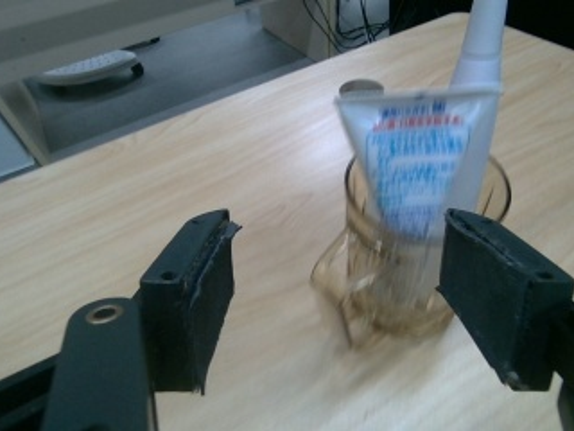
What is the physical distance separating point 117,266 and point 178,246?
237mm

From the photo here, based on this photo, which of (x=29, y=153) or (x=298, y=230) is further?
(x=29, y=153)

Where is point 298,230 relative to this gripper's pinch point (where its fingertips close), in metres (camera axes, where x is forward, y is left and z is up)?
(0.189, 0.004, -0.005)

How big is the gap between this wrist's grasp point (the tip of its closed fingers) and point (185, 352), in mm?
54

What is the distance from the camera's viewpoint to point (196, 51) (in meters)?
1.75

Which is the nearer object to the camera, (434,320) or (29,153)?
(434,320)

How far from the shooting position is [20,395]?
6.2 cm

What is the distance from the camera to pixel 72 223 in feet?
1.08

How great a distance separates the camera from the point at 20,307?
27.7 cm

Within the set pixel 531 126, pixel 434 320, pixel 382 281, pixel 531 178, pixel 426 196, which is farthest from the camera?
pixel 531 126

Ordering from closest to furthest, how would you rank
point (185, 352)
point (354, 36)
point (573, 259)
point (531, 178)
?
point (185, 352)
point (573, 259)
point (531, 178)
point (354, 36)

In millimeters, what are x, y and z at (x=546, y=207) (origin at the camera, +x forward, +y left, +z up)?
(294, -201, 6)

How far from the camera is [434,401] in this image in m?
0.21

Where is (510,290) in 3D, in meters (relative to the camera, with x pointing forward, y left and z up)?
(0.073, -0.043, -0.014)

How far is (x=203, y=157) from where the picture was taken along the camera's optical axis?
1.220 feet

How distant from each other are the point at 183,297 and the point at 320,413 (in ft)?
0.57

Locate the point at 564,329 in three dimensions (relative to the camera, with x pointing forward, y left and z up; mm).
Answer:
(66, -48, -20)

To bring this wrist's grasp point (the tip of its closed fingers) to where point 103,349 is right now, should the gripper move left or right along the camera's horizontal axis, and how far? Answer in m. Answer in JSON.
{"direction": "left", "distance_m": 0.041}

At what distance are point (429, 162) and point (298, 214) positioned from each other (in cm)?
16.3

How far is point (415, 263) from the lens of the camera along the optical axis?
0.19 metres

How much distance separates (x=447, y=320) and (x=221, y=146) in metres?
0.25

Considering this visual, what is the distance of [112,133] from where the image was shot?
138.3 centimetres

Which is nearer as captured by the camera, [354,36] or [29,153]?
[29,153]

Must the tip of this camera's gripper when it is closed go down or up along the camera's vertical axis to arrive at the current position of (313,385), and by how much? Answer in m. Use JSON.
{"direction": "down", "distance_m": 0.091}

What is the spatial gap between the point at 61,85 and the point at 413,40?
1.53 m

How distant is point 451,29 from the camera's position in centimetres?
50.8

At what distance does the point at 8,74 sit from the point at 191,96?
1.910ft
